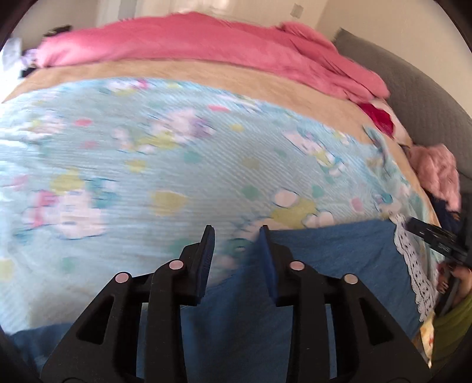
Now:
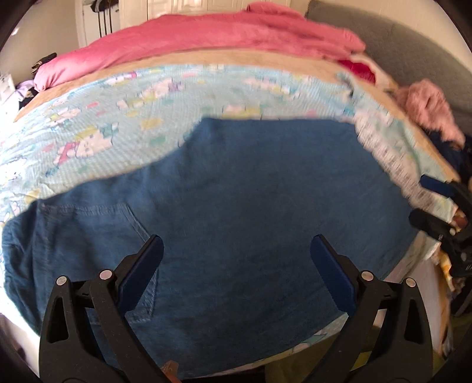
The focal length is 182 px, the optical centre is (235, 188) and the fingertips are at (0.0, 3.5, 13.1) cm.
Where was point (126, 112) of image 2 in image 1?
[127, 159]
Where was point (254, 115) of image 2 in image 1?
[310, 214]
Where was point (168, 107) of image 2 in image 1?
[194, 171]
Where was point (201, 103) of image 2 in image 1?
[240, 176]
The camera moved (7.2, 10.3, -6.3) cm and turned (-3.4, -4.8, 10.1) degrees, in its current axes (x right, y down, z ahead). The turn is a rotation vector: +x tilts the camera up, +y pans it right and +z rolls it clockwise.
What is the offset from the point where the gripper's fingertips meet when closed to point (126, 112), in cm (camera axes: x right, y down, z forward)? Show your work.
In image 1: (127, 159)
Lens distortion: too large to triangulate
Depth by eye ≈ 24.1 cm
Right of the camera ≈ -17.9 cm
Down from the camera ≈ -12.4 cm
Offset = (right, down, depth) - fingertips = (-17.9, -12.4, 24.1) - (0.0, 3.5, 13.1) = (-17.9, -15.9, 11.0) cm
Is that point where the fingertips would close? no
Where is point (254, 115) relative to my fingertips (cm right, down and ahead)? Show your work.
In image 1: (310, 214)
Lens distortion: small
Corrected for the turn = (310, 214) rotated by (3.4, 4.8, -10.1) degrees = (331, 189)
Parallax in x = 331 - 254 = 77 px
Pixels from centre = 331 - 235 = 96 px
Depth = (focal length · move right - pixels from centre · move ahead) / parallax = (182 · 7.2 - 96 · (-6.3)) / 77 = (1310.4 - (-604.8)) / 77 = 1915.2 / 77 = 24.9 cm
Right of the camera ≈ 2.8 cm
Down from the camera ≈ -10.6 cm
Offset = (right, down, depth) - fingertips = (2.8, -10.6, 24.9) - (0.0, 3.5, 13.1) = (2.8, -14.1, 11.8) cm
Is that point where the fingertips would close? no
